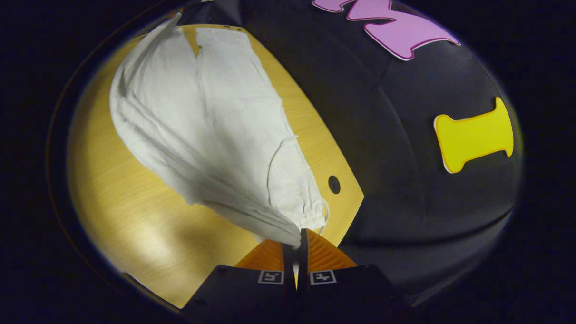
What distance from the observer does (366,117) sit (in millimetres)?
322

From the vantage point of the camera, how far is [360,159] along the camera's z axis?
0.404 metres

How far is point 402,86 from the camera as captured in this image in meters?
0.215

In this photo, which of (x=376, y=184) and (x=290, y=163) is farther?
(x=376, y=184)

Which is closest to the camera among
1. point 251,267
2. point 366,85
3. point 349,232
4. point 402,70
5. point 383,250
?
point 251,267

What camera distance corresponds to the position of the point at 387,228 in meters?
0.398

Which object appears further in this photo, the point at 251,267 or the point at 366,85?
the point at 366,85

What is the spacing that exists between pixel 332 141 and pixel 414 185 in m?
0.281

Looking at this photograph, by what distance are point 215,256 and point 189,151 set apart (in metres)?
0.169

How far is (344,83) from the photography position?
0.312m

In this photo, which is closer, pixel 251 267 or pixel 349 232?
pixel 251 267

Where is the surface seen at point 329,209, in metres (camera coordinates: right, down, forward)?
(0.097, 0.126, 0.335)

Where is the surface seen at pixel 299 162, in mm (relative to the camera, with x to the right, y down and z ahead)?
(24, 1, 315)

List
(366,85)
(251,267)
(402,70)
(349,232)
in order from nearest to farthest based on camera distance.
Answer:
(251,267) → (402,70) → (366,85) → (349,232)

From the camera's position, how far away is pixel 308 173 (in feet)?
1.041

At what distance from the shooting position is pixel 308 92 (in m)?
0.414

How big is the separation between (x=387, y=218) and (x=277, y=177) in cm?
41.2

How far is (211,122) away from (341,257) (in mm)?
257

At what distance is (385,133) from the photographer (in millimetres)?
305

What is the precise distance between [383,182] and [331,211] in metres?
0.186

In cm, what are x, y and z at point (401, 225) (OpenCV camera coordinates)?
(36.8, 23.5, 35.6)

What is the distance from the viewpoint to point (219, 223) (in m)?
0.179

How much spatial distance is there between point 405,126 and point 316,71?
0.930 feet
